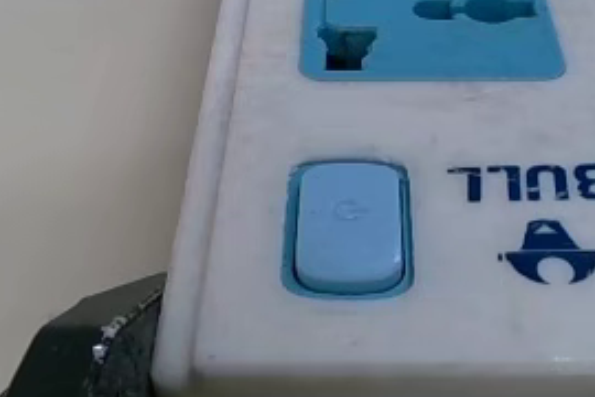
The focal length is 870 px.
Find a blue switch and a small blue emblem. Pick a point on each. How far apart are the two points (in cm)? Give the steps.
Blue switch: at (347, 226), depth: about 8.7 cm
Small blue emblem: at (547, 248), depth: about 8.6 cm
Gap across the image: about 2.0 cm
Depth gap = 8.7 - 8.6 = 0.1 cm
Straight-line distance = sqrt(gap across the image^2 + depth gap^2) = sqrt(2.0^2 + 0.1^2) = 2.0 cm
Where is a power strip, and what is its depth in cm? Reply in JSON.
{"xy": [446, 122], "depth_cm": 10.0}
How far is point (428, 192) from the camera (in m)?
0.09
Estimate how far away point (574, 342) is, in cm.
7.8
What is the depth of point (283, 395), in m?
0.08
